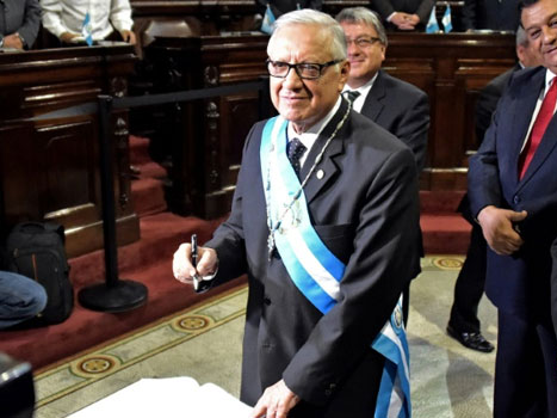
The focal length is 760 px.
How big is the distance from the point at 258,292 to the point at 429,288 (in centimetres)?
258

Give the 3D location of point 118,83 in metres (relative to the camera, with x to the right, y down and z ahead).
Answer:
(-0.81, -0.64, 3.84)

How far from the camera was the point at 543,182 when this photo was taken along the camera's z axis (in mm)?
2240

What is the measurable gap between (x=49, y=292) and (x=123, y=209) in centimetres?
79

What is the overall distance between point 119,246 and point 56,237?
0.66 metres

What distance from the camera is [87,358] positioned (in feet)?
10.8

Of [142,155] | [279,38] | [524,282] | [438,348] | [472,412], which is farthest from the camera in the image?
[142,155]

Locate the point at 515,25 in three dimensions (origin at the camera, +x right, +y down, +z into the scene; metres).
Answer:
(1.65, -1.27, 5.24)

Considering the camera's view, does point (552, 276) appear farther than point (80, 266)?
No

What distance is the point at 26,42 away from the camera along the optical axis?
4.19 metres

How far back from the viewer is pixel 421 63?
495 cm

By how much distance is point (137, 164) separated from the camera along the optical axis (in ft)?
16.2

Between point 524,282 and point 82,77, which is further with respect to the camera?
point 82,77

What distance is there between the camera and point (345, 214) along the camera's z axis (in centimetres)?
159

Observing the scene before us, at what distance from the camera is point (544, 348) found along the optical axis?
2.13 metres

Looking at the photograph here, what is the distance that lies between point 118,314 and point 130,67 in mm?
1265

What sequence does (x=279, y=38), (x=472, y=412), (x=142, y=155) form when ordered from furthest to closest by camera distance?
(x=142, y=155) → (x=472, y=412) → (x=279, y=38)

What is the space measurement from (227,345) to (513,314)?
4.96 feet

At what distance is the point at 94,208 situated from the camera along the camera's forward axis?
12.6 feet

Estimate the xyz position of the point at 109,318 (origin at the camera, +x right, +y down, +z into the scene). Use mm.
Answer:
(-772, 497, 3449)

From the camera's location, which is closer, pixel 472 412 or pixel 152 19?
pixel 472 412

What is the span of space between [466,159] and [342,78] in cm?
346

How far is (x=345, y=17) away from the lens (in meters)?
2.74
